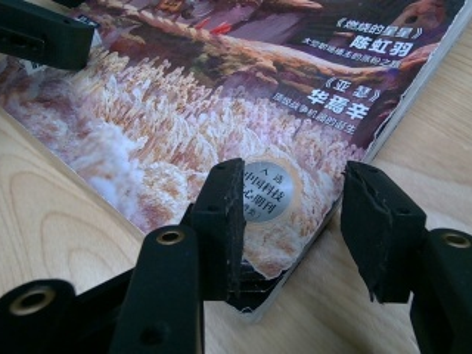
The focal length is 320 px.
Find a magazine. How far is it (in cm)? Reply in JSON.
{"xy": [276, 83], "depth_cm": 12.8}
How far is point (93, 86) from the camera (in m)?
0.156
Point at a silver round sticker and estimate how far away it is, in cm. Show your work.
Location: (269, 186)
Endpoints: (268, 162), (268, 220)
Apparent size = 220 - 162 = 58 px
True size ≈ 1.9 cm
Depth = focal length · true size / apparent size = 320 · 1.9 / 58 = 10.5 cm
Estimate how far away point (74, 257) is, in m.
0.117
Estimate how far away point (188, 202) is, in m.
0.104
